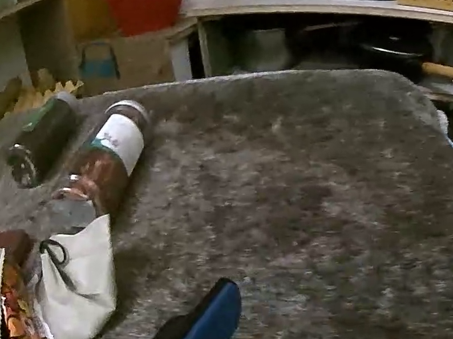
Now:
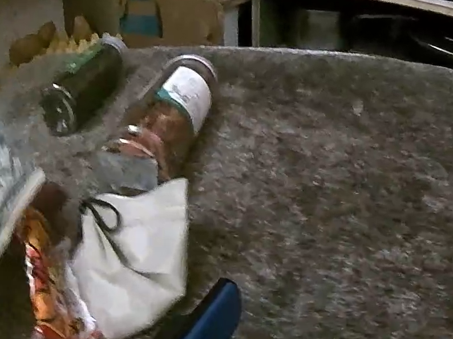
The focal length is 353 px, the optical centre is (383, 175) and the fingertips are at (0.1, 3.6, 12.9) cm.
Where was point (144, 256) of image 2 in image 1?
[86, 281]
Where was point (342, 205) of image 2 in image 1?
[247, 221]
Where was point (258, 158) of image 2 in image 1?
[182, 186]
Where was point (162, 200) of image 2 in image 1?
[95, 234]
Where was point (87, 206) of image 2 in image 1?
[43, 246]
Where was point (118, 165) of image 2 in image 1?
[65, 209]
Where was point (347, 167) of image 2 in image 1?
[255, 184]
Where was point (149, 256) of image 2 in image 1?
[89, 281]
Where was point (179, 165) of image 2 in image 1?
[117, 202]
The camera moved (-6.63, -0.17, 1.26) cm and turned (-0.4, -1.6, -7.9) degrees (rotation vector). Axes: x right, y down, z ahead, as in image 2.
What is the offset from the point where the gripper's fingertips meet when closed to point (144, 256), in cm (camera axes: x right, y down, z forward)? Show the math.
Match in image 1: (86, 281)
Lens distortion: too large to triangulate
Depth ≈ 14.1 cm
Right of the camera ≈ -11.8 cm
Down from the camera ≈ 4.0 cm
Offset = (right, down, depth) - fingertips = (-11.8, 4.0, 14.1) - (0.1, 3.6, 12.9) = (-11.9, 0.4, 1.2) cm
Between the fingers? no
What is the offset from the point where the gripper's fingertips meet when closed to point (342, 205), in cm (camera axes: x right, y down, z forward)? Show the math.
Match in image 1: (247, 221)
Lens distortion: too large to triangulate
Depth ≈ 22.4 cm
Right of the camera = (x - centre x) * depth / focal length = (342 - 383) * 22.4 / 353 = -2.6 cm
Down from the camera = (y - centre y) * depth / focal length = (205 - 175) * 22.4 / 353 = 1.9 cm
Offset = (right, down, depth) - fingertips = (-2.6, 1.9, 22.4) - (0.1, 3.6, 12.9) = (-2.7, -1.7, 9.5) cm
Between the fingers? no
